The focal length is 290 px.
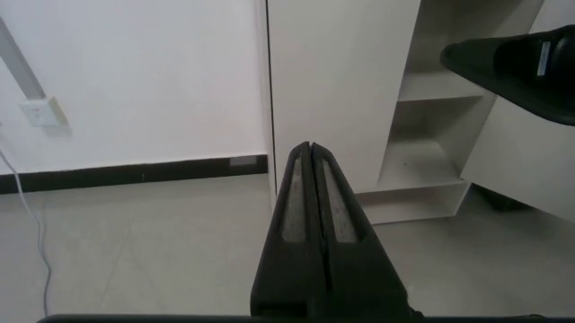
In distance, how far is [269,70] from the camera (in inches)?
17.44

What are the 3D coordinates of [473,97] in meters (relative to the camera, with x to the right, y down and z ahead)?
(0.387, -0.139, 0.598)

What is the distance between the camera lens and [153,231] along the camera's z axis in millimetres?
703

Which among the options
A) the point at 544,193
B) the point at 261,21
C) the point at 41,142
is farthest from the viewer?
the point at 41,142

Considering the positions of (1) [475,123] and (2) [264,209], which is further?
(2) [264,209]

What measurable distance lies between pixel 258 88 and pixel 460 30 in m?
0.463

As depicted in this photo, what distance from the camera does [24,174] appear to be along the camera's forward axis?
2.453 feet

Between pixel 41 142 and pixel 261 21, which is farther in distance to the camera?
pixel 41 142

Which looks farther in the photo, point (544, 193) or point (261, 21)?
point (544, 193)

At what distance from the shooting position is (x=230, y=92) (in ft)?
2.303

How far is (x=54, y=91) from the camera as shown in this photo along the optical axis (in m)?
0.649

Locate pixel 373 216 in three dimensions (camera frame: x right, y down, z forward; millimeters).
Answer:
(219, 131, 733)

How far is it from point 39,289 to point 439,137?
962 mm

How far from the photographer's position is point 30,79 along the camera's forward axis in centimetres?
62.3

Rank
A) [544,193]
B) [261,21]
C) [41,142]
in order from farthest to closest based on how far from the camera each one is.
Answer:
1. [41,142]
2. [544,193]
3. [261,21]

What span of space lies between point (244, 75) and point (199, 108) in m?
0.139

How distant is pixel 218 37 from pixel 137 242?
503mm

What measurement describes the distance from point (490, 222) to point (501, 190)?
18.1 centimetres

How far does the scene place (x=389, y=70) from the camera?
47.5 cm

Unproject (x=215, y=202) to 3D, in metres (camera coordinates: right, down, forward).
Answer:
(-0.185, 0.099, 0.767)

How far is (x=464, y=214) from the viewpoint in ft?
2.494

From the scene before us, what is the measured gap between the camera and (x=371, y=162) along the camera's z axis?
0.595 metres

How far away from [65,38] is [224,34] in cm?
32.2
